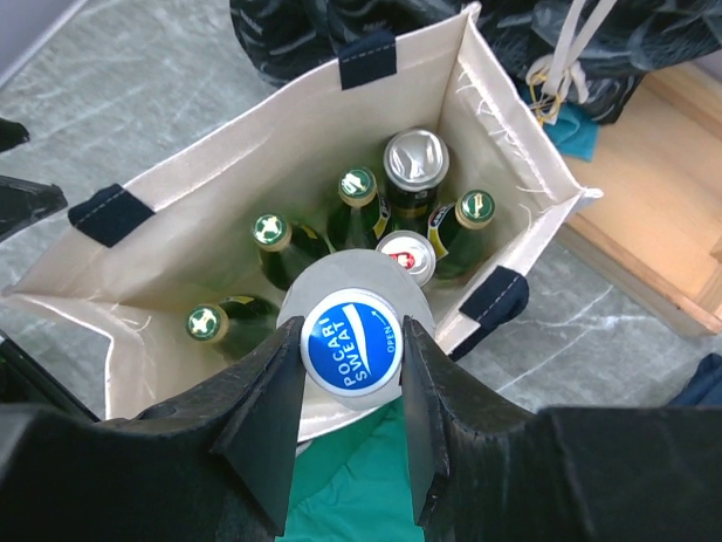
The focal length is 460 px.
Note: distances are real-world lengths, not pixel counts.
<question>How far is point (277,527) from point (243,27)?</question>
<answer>46 centimeters</answer>
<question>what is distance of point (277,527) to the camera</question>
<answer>10 centimeters</answer>
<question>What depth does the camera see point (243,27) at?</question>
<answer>44 centimeters</answer>
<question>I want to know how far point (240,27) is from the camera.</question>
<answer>45 centimeters</answer>
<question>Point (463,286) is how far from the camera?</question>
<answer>45 centimeters</answer>
